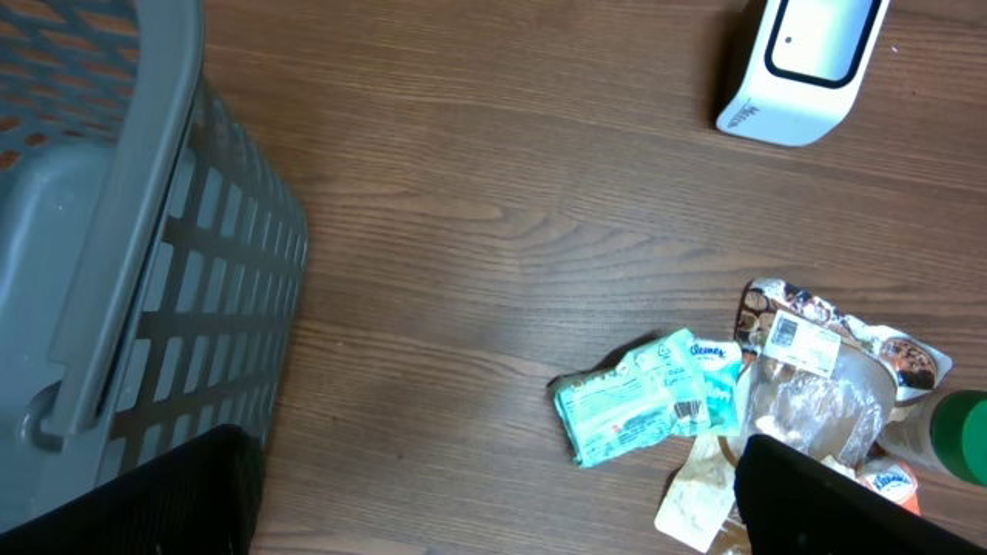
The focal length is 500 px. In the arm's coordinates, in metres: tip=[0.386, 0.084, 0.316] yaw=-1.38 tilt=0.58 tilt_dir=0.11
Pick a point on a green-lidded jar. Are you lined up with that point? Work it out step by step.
Green-lidded jar: pixel (936, 438)
Spot straight below the gripper: (473, 367)
Error right in the image ≈ 0.331 m
Error up in the image ≈ -0.047 m
Image right, in the arm's axes = (cos(yaw), sin(yaw)) = (cos(-1.38), sin(-1.38)) = (0.190, -0.982)
Image up, in the arm's axes = (-sin(yaw), cos(yaw)) = (0.982, 0.190)
Move = error right * image right + error up * image up = 0.331 * (0.190, -0.982) + (-0.047) * (0.982, 0.190) = (0.017, -0.334) m
Goal = tip + move = (0.386, 0.084) + (0.017, -0.334) = (0.403, -0.250) m
Distance to move = sqrt(0.017^2 + (-0.334)^2) = 0.334 m
Lined up (within 0.02 m)? 0.334 >= 0.02, so no
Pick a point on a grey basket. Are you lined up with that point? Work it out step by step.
Grey basket: pixel (117, 298)
Spot straight below the gripper: (473, 367)
Error right in the image ≈ -0.107 m
Error up in the image ≈ 0.033 m
Image right, in the arm's axes = (cos(yaw), sin(yaw)) = (cos(-1.38), sin(-1.38)) = (0.190, -0.982)
Image up, in the arm's axes = (-sin(yaw), cos(yaw)) = (0.982, 0.190)
Move = error right * image right + error up * image up = -0.107 * (0.190, -0.982) + 0.033 * (0.982, 0.190) = (0.012, 0.111) m
Goal = tip + move = (0.386, 0.084) + (0.012, 0.111) = (0.398, 0.195) m
Distance to move = sqrt(0.012^2 + 0.111^2) = 0.112 m
Lined up (within 0.02 m)? 0.112 >= 0.02, so no
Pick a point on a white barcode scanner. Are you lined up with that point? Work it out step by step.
White barcode scanner: pixel (807, 39)
Spot straight below the gripper: (473, 367)
Error right in the image ≈ 0.250 m
Error up in the image ≈ 0.250 m
Image right, in the arm's axes = (cos(yaw), sin(yaw)) = (cos(-1.38), sin(-1.38)) = (0.190, -0.982)
Image up, in the arm's axes = (-sin(yaw), cos(yaw)) = (0.982, 0.190)
Move = error right * image right + error up * image up = 0.250 * (0.190, -0.982) + 0.250 * (0.982, 0.190) = (0.293, -0.198) m
Goal = tip + move = (0.386, 0.084) + (0.293, -0.198) = (0.679, -0.114) m
Distance to move = sqrt(0.293^2 + (-0.198)^2) = 0.354 m
Lined up (within 0.02 m)? 0.354 >= 0.02, so no
